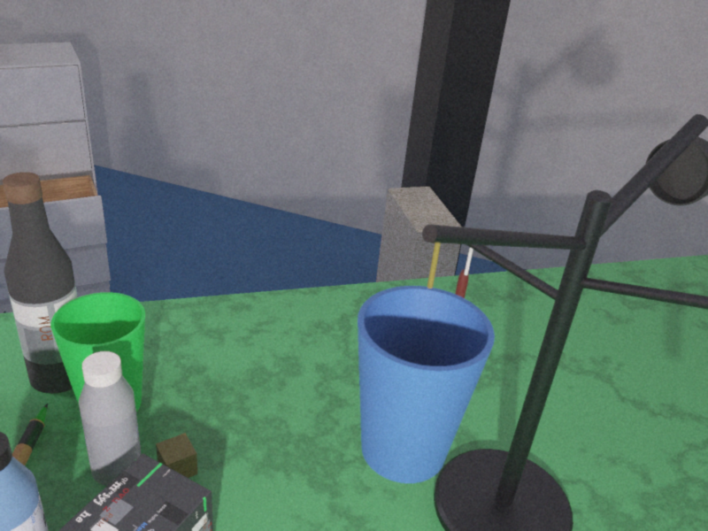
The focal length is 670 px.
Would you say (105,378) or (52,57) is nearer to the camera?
(105,378)

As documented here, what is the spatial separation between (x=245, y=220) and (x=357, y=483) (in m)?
2.390

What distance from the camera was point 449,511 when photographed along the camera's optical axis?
1.970 ft

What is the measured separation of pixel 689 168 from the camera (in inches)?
21.06

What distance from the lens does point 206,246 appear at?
8.979 ft

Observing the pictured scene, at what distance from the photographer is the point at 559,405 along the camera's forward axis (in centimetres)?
75.0

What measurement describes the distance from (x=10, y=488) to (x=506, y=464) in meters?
0.392

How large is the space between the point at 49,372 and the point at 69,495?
0.140m

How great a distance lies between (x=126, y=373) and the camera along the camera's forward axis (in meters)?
0.639

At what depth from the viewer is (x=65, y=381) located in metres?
0.696

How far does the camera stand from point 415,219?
6.146ft

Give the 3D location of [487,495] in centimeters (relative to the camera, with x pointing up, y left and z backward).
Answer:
(-21.2, -12.3, -62.0)

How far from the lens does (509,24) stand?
2.356 meters

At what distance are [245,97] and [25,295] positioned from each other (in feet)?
7.627

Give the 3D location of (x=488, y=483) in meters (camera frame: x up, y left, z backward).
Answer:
(-0.205, -0.126, -0.631)

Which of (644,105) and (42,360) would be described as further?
(644,105)

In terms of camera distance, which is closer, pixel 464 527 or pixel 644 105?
pixel 464 527
